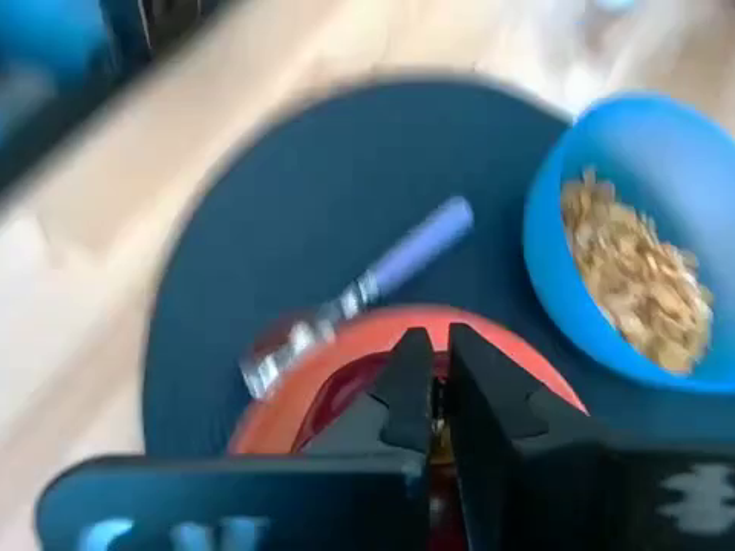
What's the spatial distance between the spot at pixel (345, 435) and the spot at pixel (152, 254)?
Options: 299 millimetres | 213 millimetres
213 millimetres
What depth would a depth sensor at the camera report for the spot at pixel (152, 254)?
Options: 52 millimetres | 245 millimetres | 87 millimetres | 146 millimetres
245 millimetres
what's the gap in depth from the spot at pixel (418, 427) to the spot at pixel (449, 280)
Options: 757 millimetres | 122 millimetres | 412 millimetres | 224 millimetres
224 millimetres
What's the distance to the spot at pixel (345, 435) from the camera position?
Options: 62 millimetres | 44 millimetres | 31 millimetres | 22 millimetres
62 millimetres
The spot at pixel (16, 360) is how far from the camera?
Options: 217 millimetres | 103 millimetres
217 millimetres
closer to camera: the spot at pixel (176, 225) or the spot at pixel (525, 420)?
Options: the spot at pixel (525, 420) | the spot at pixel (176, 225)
the spot at pixel (525, 420)
